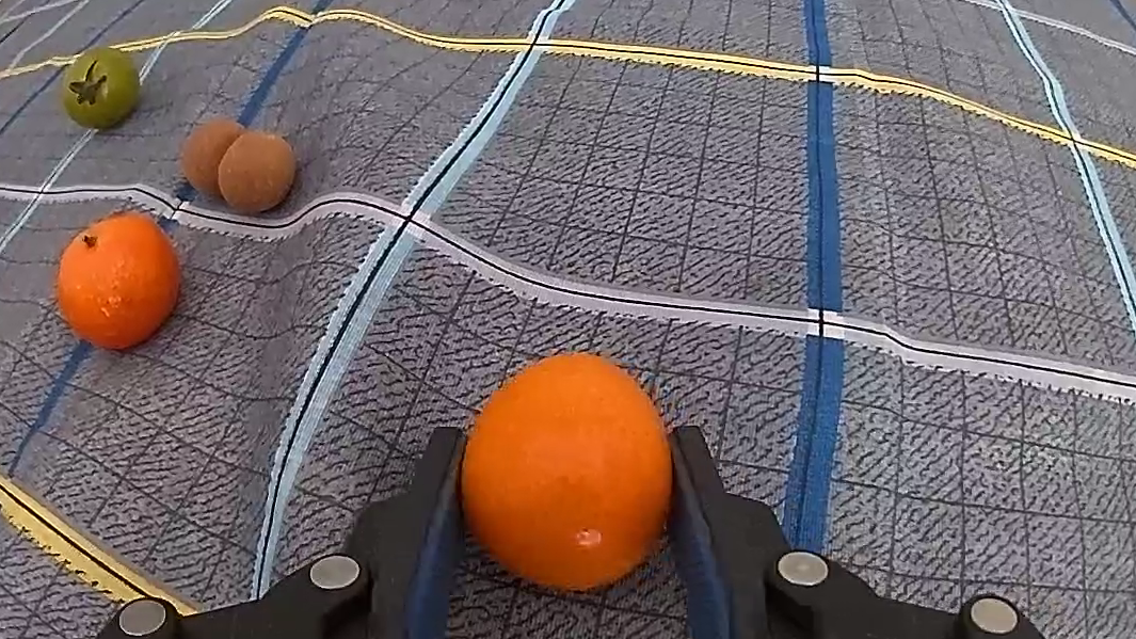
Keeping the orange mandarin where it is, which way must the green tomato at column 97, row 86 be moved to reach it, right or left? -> right
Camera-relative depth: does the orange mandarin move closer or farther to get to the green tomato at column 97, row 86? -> farther
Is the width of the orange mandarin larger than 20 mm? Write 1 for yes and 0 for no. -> 1
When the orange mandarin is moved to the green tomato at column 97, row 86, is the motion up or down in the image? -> up
